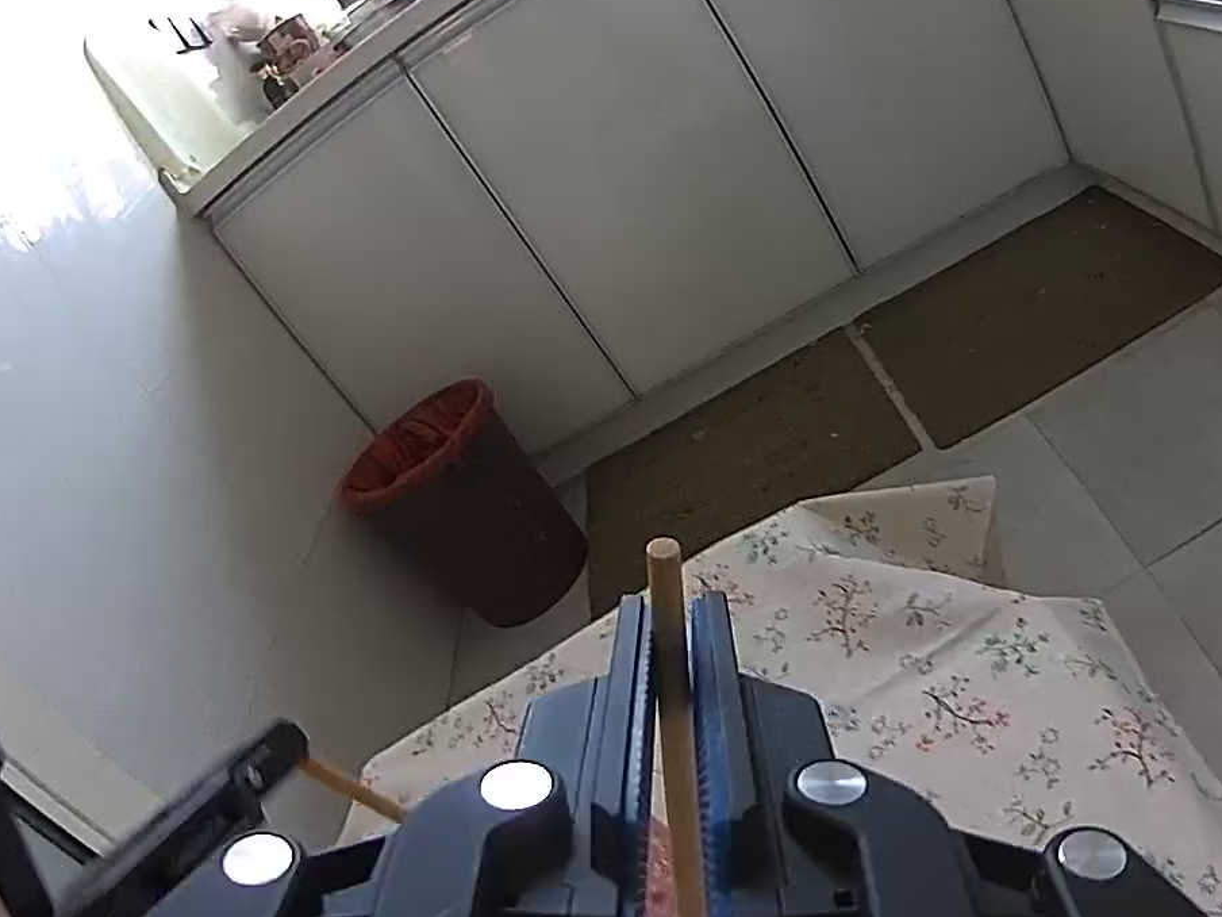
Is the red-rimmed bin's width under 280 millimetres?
yes
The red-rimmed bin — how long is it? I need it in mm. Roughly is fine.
369 millimetres
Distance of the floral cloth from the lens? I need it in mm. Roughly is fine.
411 millimetres
